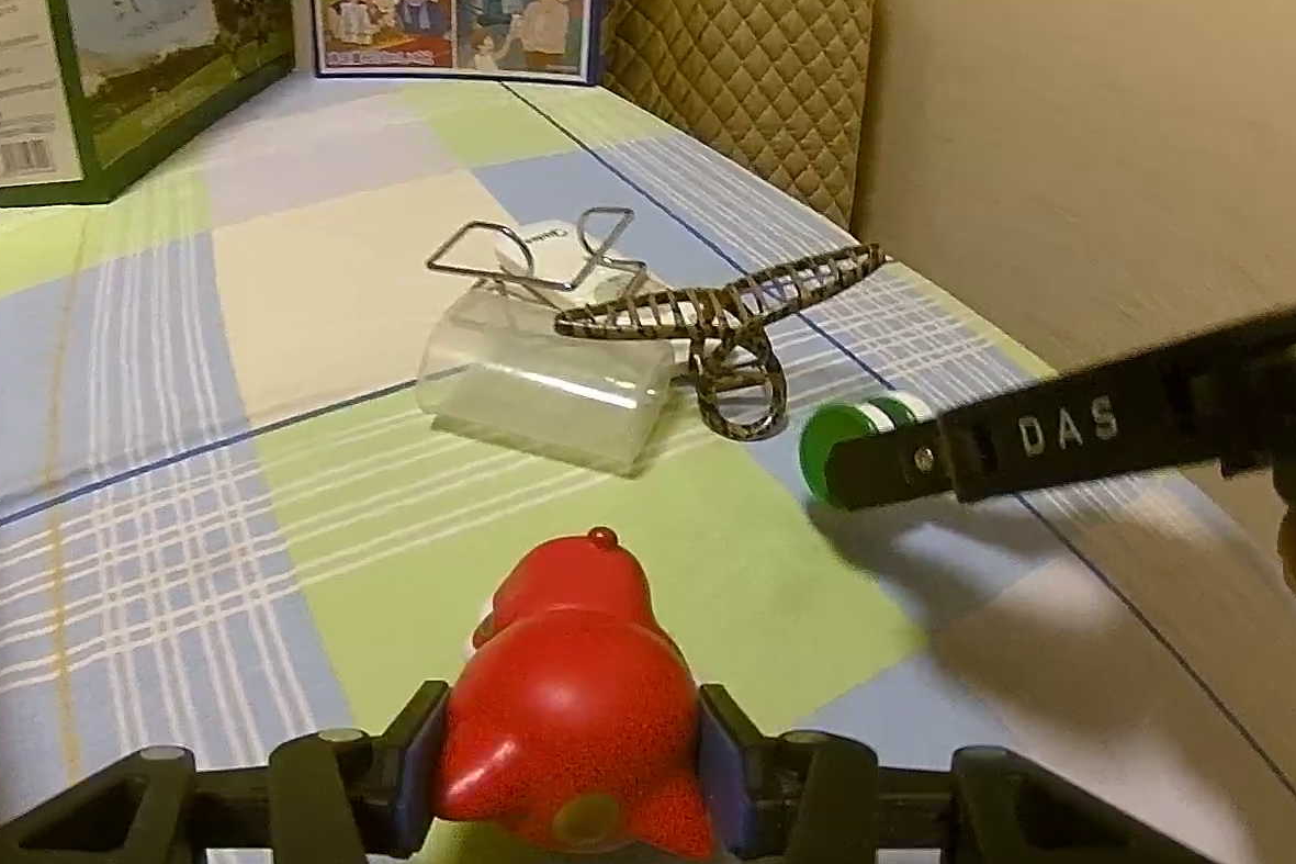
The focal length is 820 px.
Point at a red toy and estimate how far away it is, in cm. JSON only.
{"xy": [571, 711], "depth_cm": 12.4}
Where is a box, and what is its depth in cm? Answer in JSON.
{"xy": [113, 8], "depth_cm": 35.2}
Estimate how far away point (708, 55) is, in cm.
68.5
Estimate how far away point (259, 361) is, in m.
0.296
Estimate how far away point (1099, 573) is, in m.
0.233
